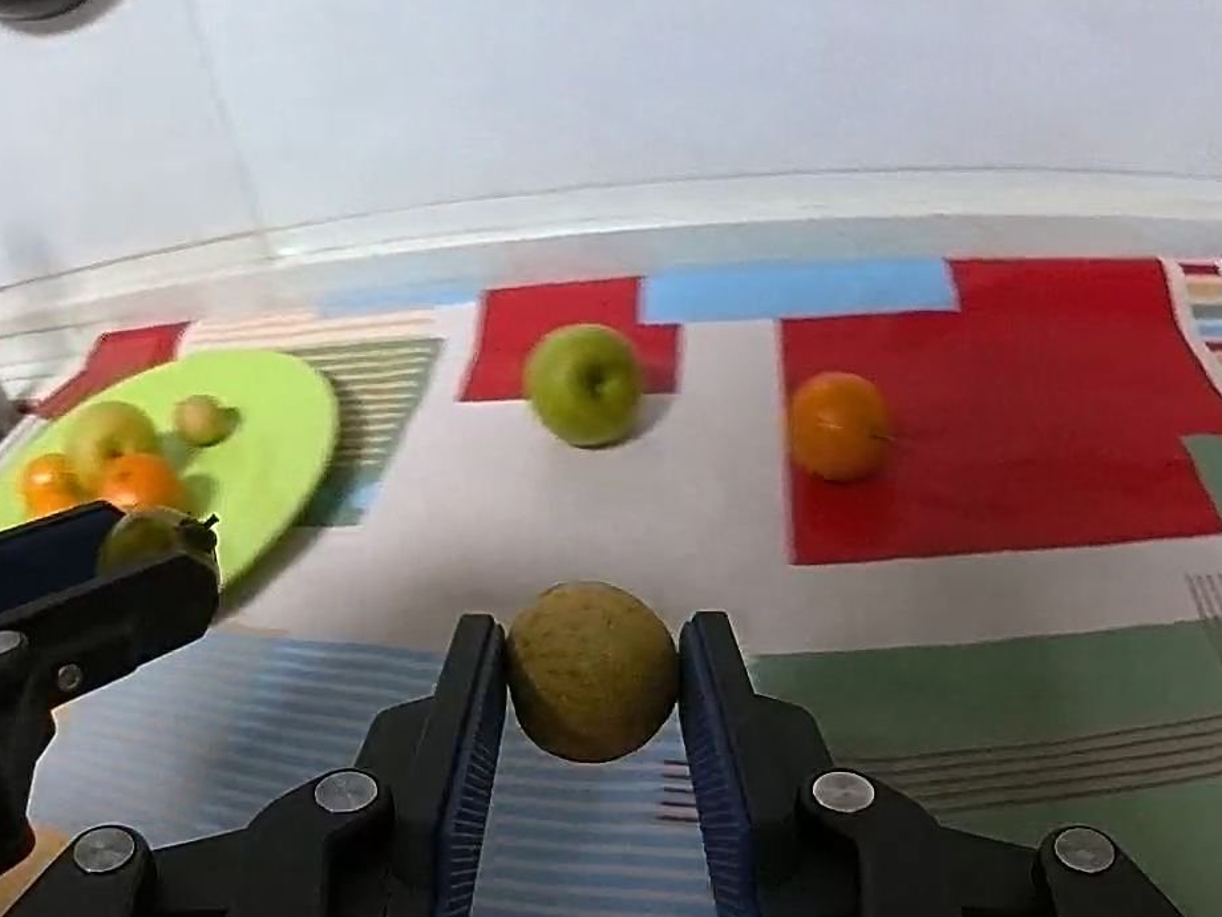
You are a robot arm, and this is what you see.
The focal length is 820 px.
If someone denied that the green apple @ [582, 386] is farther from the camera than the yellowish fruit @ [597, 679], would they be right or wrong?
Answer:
wrong
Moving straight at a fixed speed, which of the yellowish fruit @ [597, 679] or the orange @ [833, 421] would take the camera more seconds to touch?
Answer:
the orange
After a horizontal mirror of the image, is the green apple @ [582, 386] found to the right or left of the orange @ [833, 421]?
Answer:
right
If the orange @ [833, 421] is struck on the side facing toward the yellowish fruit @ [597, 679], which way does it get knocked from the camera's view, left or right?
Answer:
right
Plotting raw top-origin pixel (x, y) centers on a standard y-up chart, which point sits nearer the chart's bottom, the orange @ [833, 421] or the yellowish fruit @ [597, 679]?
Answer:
the orange
